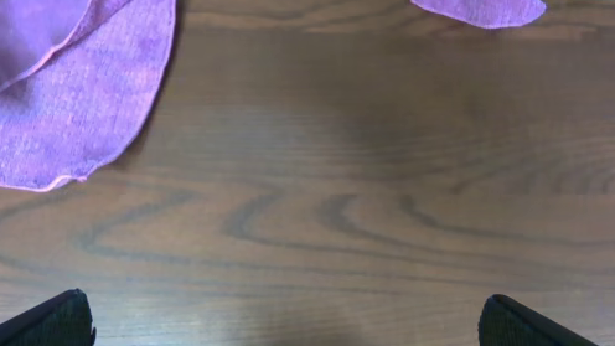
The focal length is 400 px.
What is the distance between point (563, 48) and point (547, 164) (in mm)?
142

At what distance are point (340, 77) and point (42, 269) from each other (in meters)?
0.344

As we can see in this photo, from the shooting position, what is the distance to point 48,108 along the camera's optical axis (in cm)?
38.0

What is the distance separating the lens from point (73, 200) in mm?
366

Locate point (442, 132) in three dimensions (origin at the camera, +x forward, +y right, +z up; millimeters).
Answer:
(431, 140, 43)

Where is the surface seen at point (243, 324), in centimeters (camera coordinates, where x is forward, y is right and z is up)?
(36.0, -5.8, -13.7)

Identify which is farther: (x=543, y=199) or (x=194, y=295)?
(x=543, y=199)

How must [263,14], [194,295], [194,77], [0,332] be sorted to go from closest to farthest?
[0,332], [194,295], [194,77], [263,14]

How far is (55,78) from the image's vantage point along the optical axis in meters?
0.388

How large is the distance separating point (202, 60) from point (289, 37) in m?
0.096

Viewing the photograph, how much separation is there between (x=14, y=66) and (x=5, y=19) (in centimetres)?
5.5

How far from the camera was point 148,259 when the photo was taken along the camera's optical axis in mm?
362

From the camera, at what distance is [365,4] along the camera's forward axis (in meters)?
0.457

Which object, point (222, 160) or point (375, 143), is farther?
point (375, 143)

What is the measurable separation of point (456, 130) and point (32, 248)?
0.432 meters

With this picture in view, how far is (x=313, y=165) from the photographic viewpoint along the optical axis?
0.404m

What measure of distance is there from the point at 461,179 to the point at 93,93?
0.382 meters

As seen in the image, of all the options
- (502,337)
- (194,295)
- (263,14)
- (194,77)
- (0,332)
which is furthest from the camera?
(263,14)

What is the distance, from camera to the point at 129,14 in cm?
41.4

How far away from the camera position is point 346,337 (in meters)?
0.369

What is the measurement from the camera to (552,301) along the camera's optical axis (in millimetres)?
403

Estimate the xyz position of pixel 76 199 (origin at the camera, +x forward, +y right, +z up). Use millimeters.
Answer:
(366, -219, -25)

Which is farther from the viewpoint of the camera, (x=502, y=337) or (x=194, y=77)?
(x=194, y=77)
